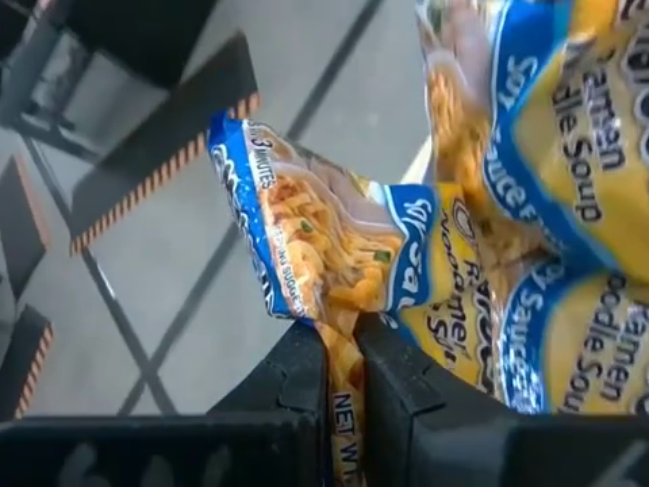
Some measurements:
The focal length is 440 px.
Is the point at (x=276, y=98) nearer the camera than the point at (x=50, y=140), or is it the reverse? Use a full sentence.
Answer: The point at (x=276, y=98) and the point at (x=50, y=140) differ in depth, and the closer of them is the point at (x=276, y=98).
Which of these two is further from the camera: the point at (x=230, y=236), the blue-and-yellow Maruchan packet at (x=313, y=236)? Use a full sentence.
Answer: Of the point at (x=230, y=236) and the blue-and-yellow Maruchan packet at (x=313, y=236), the more distant from the viewpoint is the point at (x=230, y=236).
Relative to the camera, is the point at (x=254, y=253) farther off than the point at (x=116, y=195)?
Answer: no
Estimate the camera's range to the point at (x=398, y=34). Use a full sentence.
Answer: Measured from the camera, the point at (x=398, y=34) is 1.5 m away.
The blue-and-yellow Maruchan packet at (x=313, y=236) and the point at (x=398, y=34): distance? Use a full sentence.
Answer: The straight-line distance between the blue-and-yellow Maruchan packet at (x=313, y=236) and the point at (x=398, y=34) is 1.6 m.
